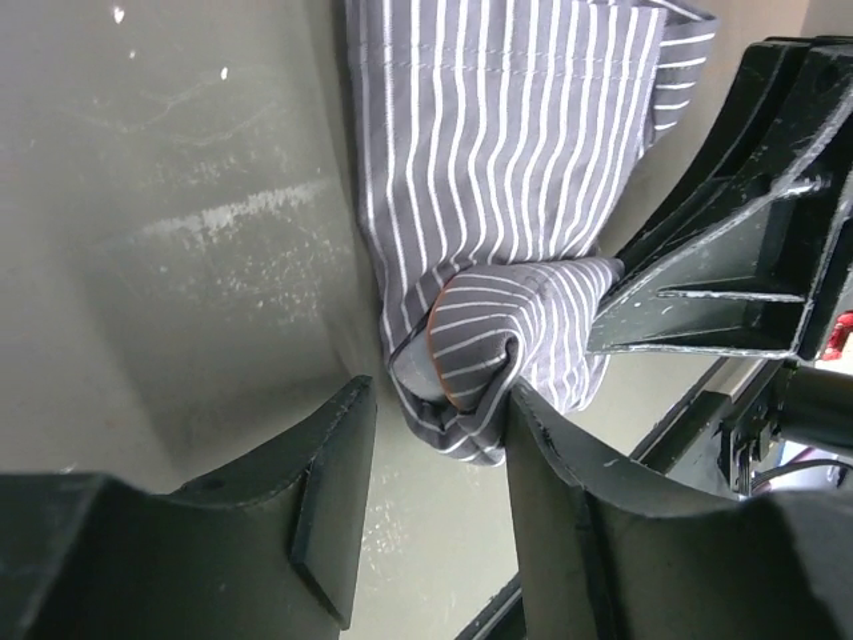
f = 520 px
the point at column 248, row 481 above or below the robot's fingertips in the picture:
Below
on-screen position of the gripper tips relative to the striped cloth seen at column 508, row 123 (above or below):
Below
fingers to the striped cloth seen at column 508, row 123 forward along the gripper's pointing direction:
55 millimetres
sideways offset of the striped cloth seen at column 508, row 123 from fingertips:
Right: 20 millimetres
